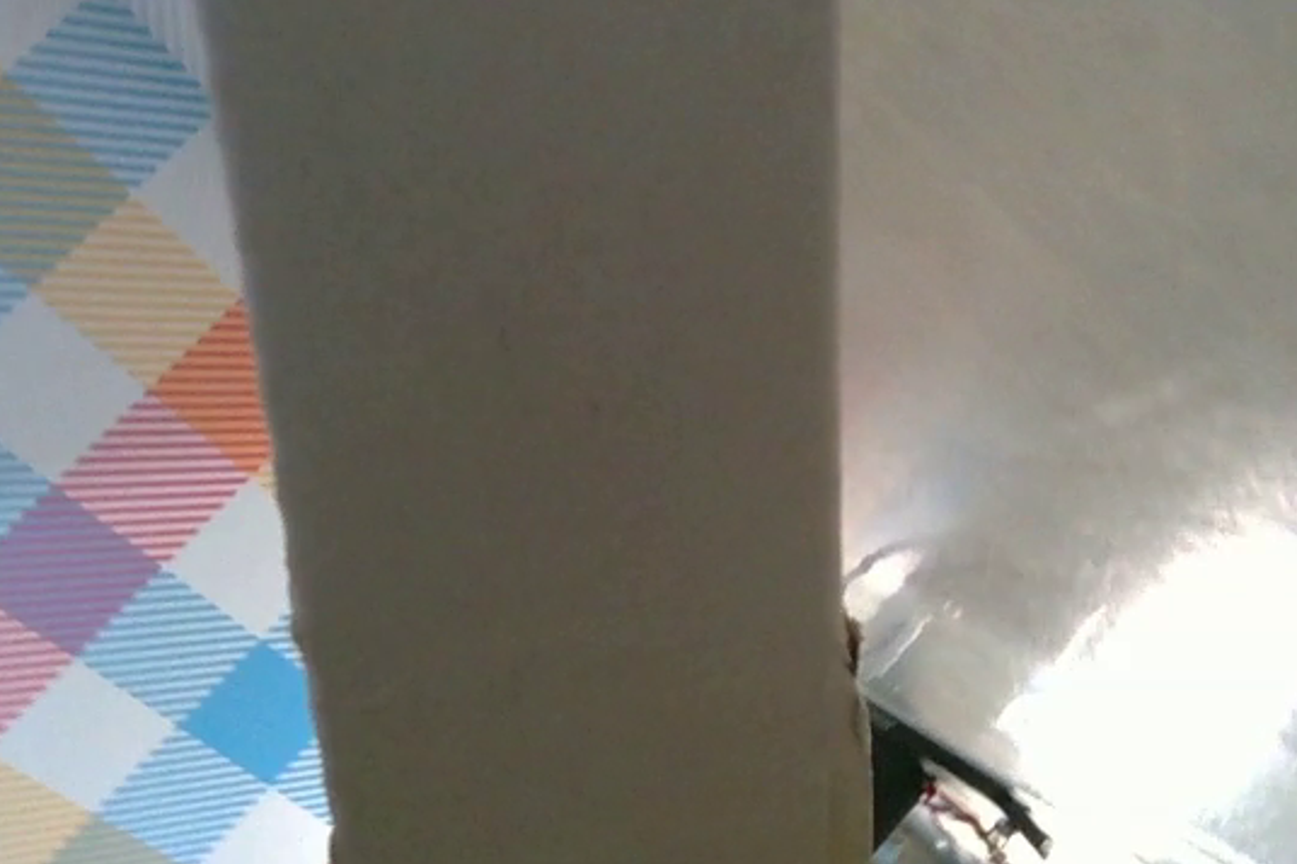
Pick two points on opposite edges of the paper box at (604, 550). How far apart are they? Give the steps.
Real size ≈ 3.2 cm
Endpoints: (288, 562), (837, 542)
Size in the image = sqrt((837 - 288)^2 + (562 - 542)^2) = 549 px
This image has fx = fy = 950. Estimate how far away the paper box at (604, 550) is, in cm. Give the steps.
Distance from the camera = focal length * real size / size in the image = 950 * 3.2 / 549 = 5.5 cm
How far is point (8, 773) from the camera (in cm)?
66.0
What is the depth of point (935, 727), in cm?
45.7
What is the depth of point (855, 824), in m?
0.061
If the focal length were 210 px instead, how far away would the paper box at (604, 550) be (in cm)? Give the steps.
Distance from the camera = focal length * real size / size in the image = 210 * 3.2 / 549 = 1.2 cm
